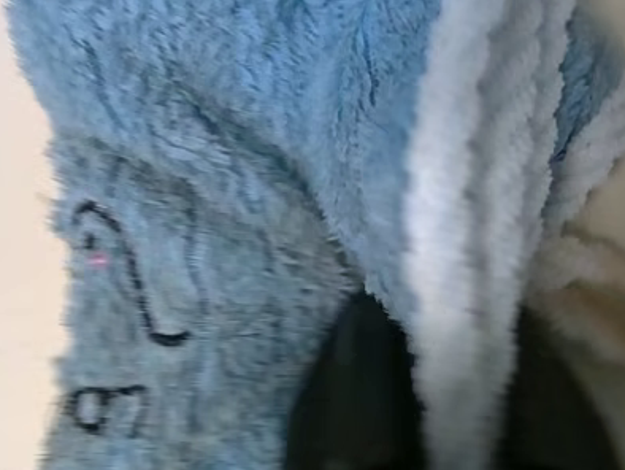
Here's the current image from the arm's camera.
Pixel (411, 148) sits 9.7 centimeters from the camera.
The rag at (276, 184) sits 13.5 centimeters from the camera.
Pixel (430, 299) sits 9.6 centimeters from the camera.
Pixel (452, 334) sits 9.4 centimeters from the camera.
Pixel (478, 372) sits 9.3 centimeters from the camera.
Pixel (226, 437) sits 13.6 centimeters from the camera.
